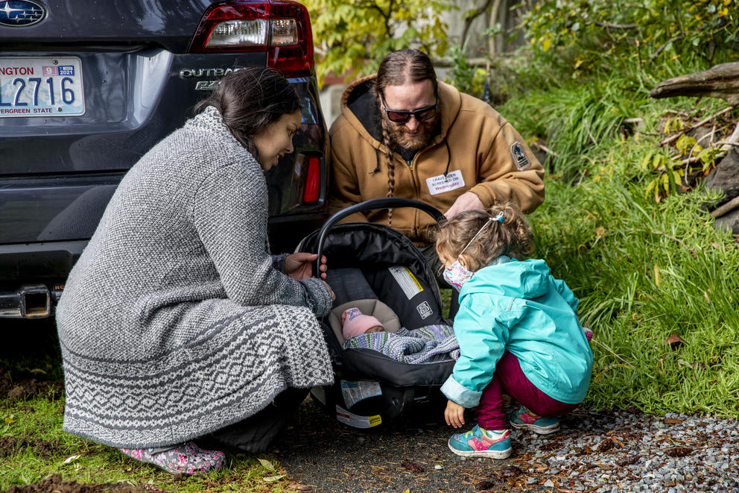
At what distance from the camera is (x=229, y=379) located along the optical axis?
241cm

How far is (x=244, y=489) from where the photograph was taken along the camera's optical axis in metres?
2.46

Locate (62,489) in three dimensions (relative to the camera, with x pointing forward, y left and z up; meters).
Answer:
(2.32, 1.00, -0.79)

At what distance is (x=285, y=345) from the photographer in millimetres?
2387

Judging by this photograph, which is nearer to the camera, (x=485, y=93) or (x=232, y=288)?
(x=232, y=288)

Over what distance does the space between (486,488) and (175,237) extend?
138 centimetres

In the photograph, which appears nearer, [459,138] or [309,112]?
[309,112]

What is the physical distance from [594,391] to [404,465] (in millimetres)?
1032

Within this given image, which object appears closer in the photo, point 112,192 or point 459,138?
point 112,192

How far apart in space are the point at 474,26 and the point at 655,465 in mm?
7018

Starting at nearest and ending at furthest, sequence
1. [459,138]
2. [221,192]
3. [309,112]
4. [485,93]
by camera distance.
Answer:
[221,192], [309,112], [459,138], [485,93]

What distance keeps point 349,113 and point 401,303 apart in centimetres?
110

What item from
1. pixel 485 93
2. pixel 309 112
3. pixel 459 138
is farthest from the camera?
pixel 485 93

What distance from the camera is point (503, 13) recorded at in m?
8.12

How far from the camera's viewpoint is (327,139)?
321 centimetres

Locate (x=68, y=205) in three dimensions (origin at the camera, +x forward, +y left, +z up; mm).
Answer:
(2729, 1159, 158)

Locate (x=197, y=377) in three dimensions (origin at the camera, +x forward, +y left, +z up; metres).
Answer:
(2.43, 0.59, -0.45)

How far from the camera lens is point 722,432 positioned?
275 centimetres

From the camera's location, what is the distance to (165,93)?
9.24 feet

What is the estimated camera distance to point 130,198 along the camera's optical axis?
2436 millimetres

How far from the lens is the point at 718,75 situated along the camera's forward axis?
12.7 ft

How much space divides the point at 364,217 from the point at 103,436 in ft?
5.49

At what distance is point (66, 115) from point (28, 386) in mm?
1333
